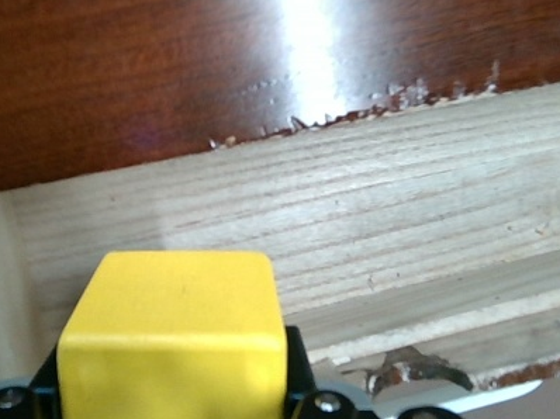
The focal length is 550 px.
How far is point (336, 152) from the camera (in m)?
0.26
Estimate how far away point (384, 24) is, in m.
0.17
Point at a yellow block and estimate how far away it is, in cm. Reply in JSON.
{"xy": [170, 355], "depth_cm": 11.5}
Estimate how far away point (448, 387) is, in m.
0.22
